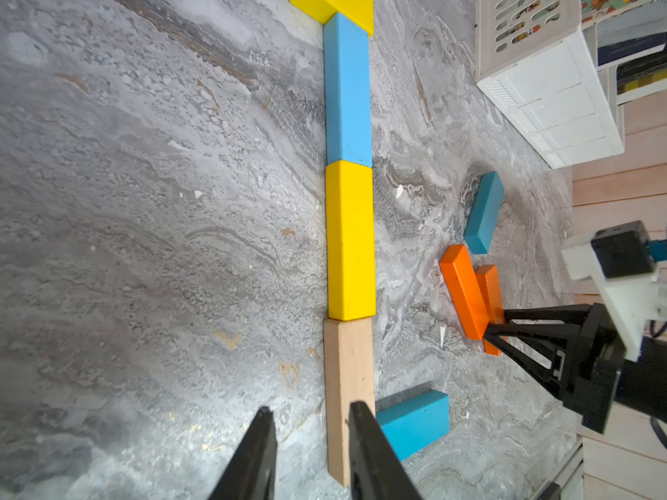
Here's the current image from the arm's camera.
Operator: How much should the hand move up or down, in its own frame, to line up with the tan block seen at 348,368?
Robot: It's 4.1 centimeters down in the gripper's frame.
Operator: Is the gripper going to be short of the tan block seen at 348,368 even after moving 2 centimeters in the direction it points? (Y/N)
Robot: Y.
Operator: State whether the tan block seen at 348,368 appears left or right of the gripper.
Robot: Confirmed: right.
